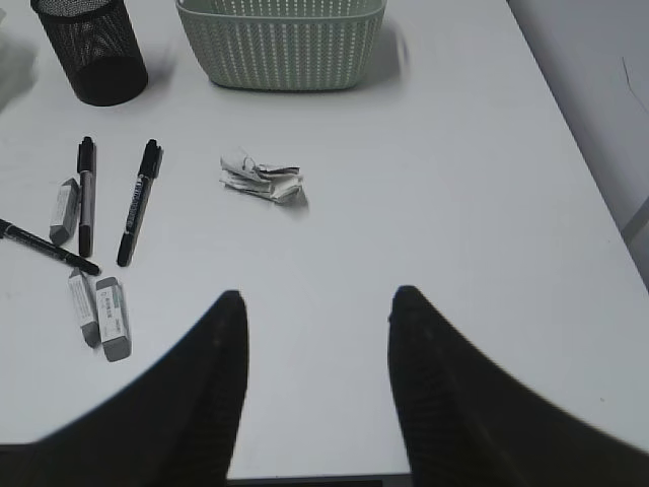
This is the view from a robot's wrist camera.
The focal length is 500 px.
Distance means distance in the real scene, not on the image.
(1) Point (262, 95) to point (426, 395), how far?
Solution: 44.9 cm
(2) Which is nearer to the camera, would you say: point (78, 27) or point (308, 459)?
Solution: point (308, 459)
(3) distance from camera to point (532, 359)?
Solution: 33.3 cm
(4) Depth estimate for point (562, 125), please.
Solution: 47.2 cm
(5) Tell me how far into the scene point (143, 197) sits, measured from the camera.
Solution: 41.5 cm
(6) What's the depth to point (426, 395)?
Solution: 9.1 cm
